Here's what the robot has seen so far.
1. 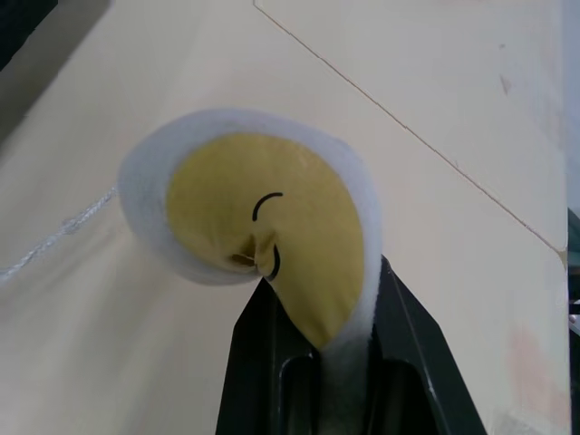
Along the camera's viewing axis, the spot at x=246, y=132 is 68 mm out.
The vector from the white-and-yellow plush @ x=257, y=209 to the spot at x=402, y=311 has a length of 32 mm.
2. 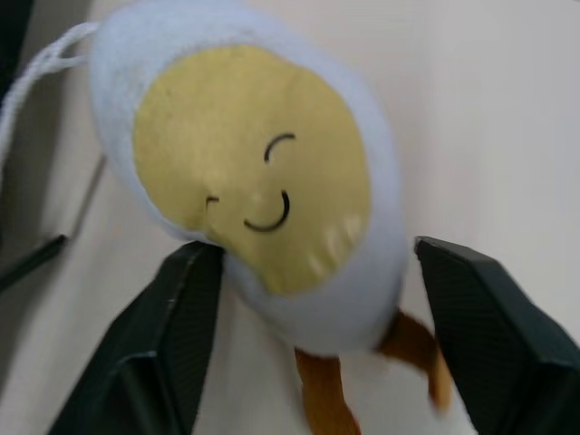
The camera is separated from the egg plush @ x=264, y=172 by 76 mm.
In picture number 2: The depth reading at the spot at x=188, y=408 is 69 mm.
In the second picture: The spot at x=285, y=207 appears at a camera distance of 76 mm.
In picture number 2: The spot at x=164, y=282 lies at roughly 73 mm from the camera.
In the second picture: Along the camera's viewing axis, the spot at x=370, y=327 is 83 mm out.
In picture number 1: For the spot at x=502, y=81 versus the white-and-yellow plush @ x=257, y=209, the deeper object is the spot at x=502, y=81.
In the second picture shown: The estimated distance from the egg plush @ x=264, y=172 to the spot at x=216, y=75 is 22 mm.
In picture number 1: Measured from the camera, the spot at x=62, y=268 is 99 mm away.
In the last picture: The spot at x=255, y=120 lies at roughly 75 mm from the camera.
